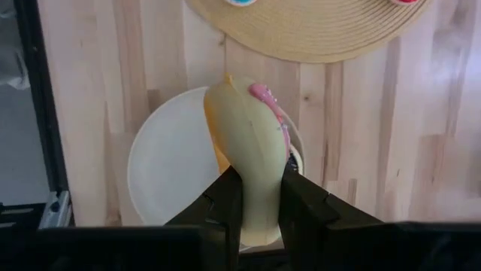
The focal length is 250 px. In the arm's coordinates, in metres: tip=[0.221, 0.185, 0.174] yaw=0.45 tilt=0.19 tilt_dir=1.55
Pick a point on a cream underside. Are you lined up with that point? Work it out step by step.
Cream underside: pixel (252, 181)
Going straight down, the gripper lands at: (263, 176)
Gap right in the picture ≈ -0.007 m
Gap up in the picture ≈ 0.006 m (measured in the arm's xy plane; from this camera angle, the point appears below the landing spot)
Picture right, in the arm's axes = (cos(yaw), sin(yaw)) = (cos(0.45), sin(0.45)) = (0.900, 0.435)
Picture up, in the arm's axes = (-sin(yaw), cos(yaw)) = (-0.435, 0.900)
Move = gap right × picture right + gap up × picture up = -0.007 × (0.900, 0.435) + 0.006 × (-0.435, 0.900) = (-0.009, 0.002) m
Goal = tip + move = (0.221, 0.185) + (-0.009, 0.002) = (0.212, 0.187) m
Length of the move = √((-0.009)² + 0.002²) = 0.009 m
Lined up (within 0.02 m)? 0.009 < 0.02, so yes
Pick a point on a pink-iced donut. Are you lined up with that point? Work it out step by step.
Pink-iced donut: pixel (248, 135)
Going straight down, the gripper lands at: (263, 176)
Gap right in the picture ≈ -0.009 m
Gap up in the picture ≈ 0.022 m
Picture right, in the arm's axes = (cos(yaw), sin(yaw)) = (cos(0.45), sin(0.45)) = (0.900, 0.435)
Picture up, in the arm's axes = (-sin(yaw), cos(yaw)) = (-0.435, 0.900)
Move = gap right × picture right + gap up × picture up = -0.009 × (0.900, 0.435) + 0.022 × (-0.435, 0.900) = (-0.018, 0.016) m
Goal = tip + move = (0.221, 0.185) + (-0.018, 0.016) = (0.203, 0.201) m
Length of the move = √((-0.018)² + 0.016²) = 0.024 m
Lined up (within 0.02 m)? 0.024 ≥ 0.02, so no
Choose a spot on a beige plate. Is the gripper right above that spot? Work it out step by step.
Beige plate: pixel (170, 170)
Going straight down, the gripper lands at: (263, 176)
Gap right in the picture ≈ -0.076 m
Gap up in the picture ≈ -0.056 m (measured in the arm's xy plane; from this camera angle, the point appears above the landing spot)
Picture right, in the arm's axes = (cos(yaw), sin(yaw)) = (cos(0.45), sin(0.45)) = (0.900, 0.435)
Picture up, in the arm's axes = (-sin(yaw), cos(yaw)) = (-0.435, 0.900)
Move = gap right × picture right + gap up × picture up = -0.076 × (0.900, 0.435) + (-0.056) × (-0.435, 0.900) = (-0.044, -0.083) m
Goal = tip + move = (0.221, 0.185) + (-0.044, -0.083) = (0.177, 0.102) m
Length of the move = √((-0.044)² + (-0.083)²) = 0.094 m
Lined up (within 0.02 m)? 0.094 ≥ 0.02, so no
